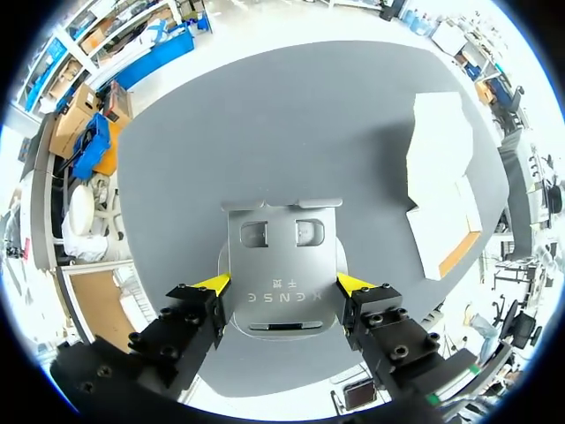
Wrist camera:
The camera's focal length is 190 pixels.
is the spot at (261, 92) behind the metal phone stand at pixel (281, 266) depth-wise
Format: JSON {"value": true}
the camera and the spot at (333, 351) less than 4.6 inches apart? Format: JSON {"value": false}
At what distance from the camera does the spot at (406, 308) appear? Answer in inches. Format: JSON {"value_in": 10.2}
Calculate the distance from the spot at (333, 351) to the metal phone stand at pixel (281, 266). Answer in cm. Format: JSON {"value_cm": 28.9}
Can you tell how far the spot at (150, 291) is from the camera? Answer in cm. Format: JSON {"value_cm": 25.7}
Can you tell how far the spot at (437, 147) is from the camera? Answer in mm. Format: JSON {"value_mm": 198}
